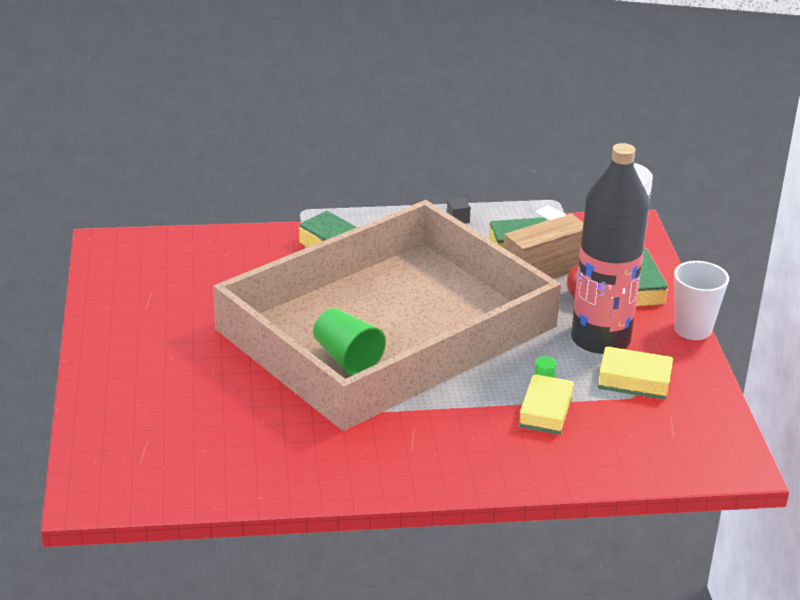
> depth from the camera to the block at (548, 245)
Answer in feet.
7.9 feet
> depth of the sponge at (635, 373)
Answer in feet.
7.2 feet
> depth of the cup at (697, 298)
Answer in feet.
7.5 feet
